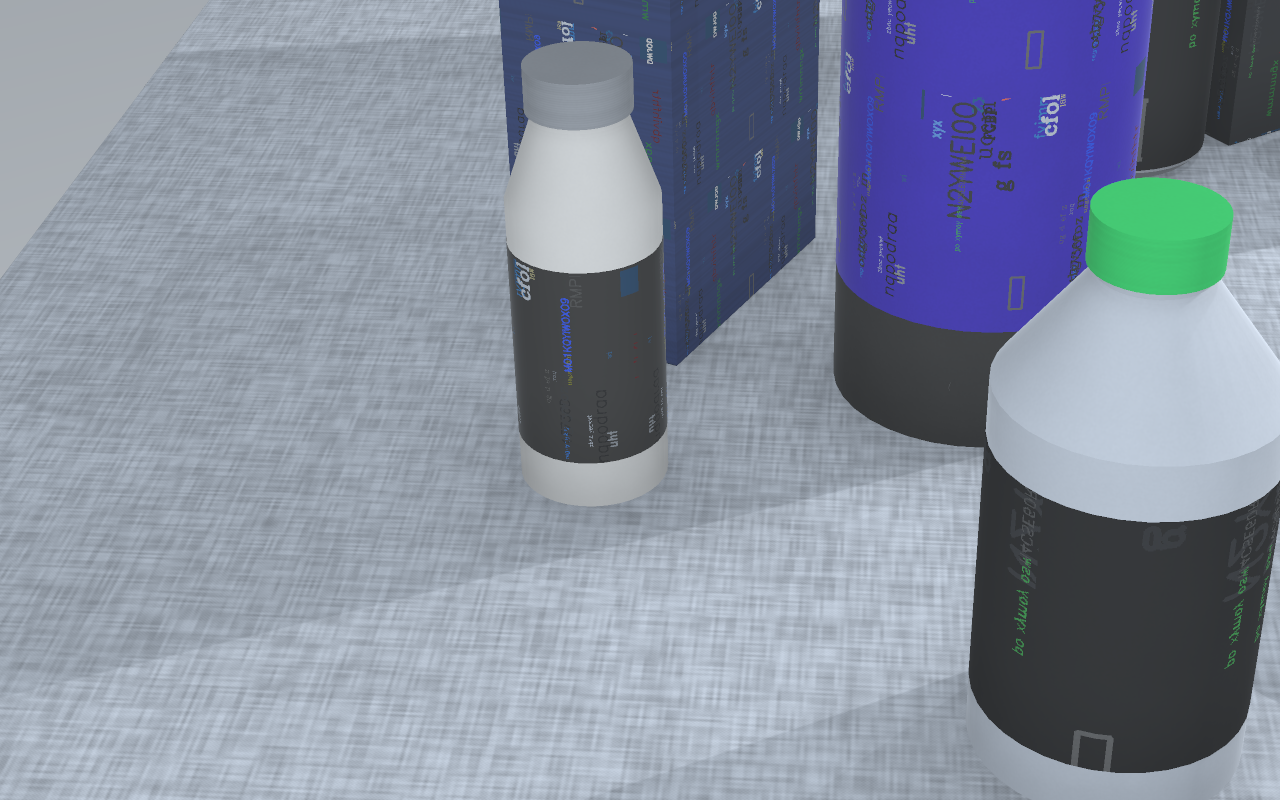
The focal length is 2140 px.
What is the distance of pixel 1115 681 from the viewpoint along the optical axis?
48.4 cm

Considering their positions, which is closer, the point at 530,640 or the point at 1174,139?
the point at 530,640

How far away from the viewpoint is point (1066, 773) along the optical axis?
1.647 ft

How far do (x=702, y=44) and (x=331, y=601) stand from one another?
0.664ft

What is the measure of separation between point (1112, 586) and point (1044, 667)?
31mm

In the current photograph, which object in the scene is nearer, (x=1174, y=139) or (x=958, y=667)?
(x=958, y=667)

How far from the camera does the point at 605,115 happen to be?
0.567 m

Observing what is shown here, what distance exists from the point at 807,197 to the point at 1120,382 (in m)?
0.301

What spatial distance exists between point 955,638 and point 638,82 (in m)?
0.195

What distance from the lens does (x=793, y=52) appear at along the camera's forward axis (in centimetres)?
70.6

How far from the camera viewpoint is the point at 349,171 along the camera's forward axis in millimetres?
819

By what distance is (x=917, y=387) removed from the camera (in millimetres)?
639

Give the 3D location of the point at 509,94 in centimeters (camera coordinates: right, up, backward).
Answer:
(-4.1, 9.6, -67.0)

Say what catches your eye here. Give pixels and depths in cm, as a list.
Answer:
- bottle [1127, 516]: 46.0 cm

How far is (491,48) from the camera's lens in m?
0.920

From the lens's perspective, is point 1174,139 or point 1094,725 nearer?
point 1094,725

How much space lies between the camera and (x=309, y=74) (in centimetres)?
90.1

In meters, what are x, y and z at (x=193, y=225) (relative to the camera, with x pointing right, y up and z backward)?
(-0.164, 0.064, -0.784)
